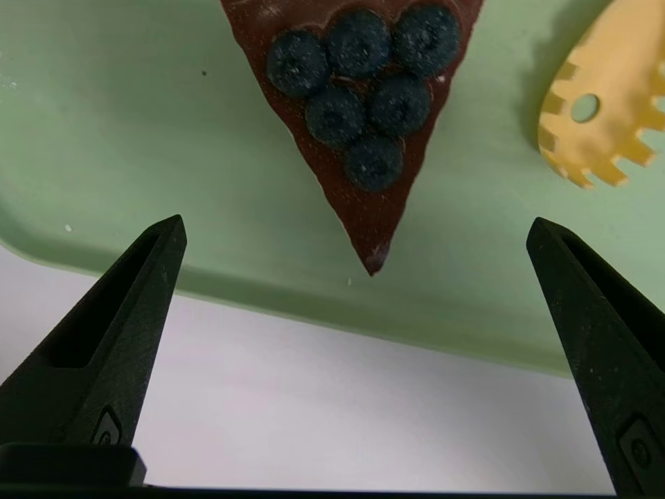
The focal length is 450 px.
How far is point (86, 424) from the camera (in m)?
0.068
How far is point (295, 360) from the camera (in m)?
0.211
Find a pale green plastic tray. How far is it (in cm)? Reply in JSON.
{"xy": [77, 174], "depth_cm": 18.1}
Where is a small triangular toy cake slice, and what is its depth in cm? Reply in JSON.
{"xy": [357, 118], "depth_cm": 11.6}
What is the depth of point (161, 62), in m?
0.162
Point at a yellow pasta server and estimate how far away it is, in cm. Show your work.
Position in the image: (610, 118)
Edge pixels: (563, 62), (663, 111)
Size in the image = sqrt((663 - 563)**2 + (111 - 62)**2) = 111 px
Actual size ~ 3.7 cm
Distance from the camera = focal length * actual size / size in the image = 450 * 3.7 / 111 = 15.0 cm
